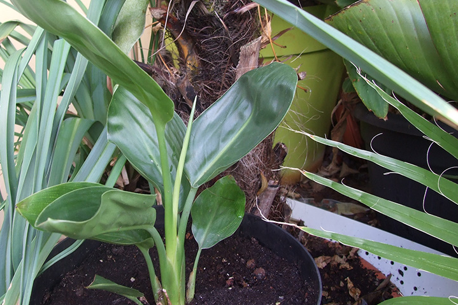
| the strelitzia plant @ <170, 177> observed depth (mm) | 350 |
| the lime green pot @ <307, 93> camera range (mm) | 707 |
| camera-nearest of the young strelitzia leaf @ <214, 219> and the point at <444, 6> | point at <444, 6> |
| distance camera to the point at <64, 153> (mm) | 398 |
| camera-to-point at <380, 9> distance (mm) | 350 |
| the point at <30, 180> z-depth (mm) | 362 |
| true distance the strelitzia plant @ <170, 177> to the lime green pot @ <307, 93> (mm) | 413 |
